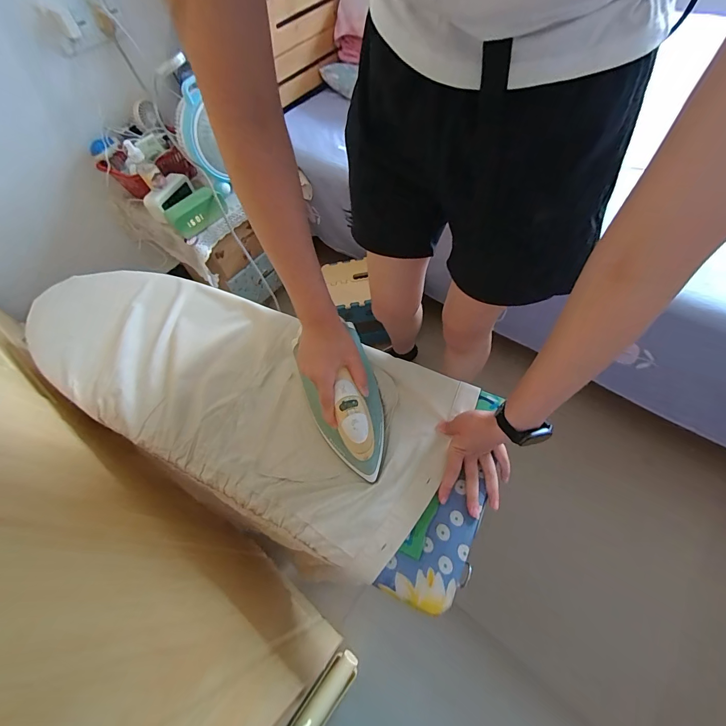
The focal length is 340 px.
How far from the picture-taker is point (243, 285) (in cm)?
120.8

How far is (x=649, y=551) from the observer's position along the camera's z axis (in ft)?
3.373

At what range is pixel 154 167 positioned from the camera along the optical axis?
35.24 inches

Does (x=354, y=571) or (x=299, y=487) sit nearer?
(x=354, y=571)

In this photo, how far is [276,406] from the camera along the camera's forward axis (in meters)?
0.545

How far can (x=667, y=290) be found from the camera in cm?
25.2

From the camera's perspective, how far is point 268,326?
24.49 inches

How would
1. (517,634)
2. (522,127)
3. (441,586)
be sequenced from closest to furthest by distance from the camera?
1. (522,127)
2. (441,586)
3. (517,634)

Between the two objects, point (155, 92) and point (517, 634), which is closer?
point (155, 92)

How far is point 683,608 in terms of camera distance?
0.905m

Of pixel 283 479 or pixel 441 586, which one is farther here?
pixel 283 479

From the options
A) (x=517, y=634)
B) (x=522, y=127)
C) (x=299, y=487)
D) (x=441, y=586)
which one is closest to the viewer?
(x=522, y=127)

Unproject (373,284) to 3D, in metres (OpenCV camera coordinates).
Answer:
(0.022, -0.158, 0.691)

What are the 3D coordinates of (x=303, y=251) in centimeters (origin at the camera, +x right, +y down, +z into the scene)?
(-6.4, -12.0, 37.2)

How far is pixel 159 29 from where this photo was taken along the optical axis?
889mm

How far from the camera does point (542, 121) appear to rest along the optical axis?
0.350 meters

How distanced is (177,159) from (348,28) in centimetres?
72.6

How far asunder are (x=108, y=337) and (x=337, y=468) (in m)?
0.497

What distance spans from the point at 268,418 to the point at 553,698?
1.111 m

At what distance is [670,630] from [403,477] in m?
0.993

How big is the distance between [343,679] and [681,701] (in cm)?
80.2

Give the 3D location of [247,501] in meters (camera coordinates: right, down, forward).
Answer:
(-0.155, 0.185, 0.461)

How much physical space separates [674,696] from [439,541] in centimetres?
93.6
